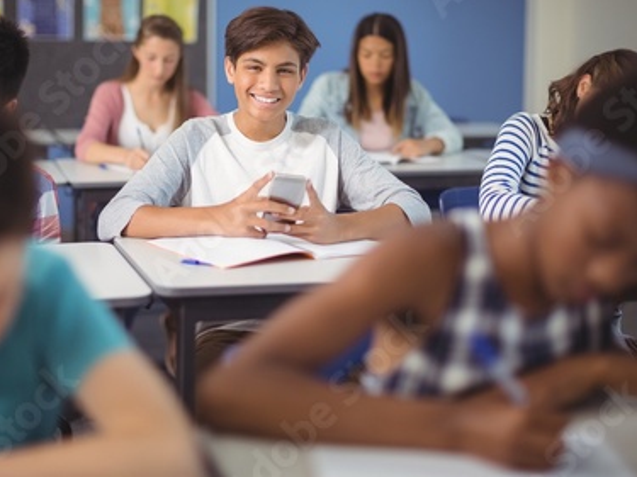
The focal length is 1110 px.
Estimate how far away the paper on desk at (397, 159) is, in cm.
464.5
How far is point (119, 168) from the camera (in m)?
4.508
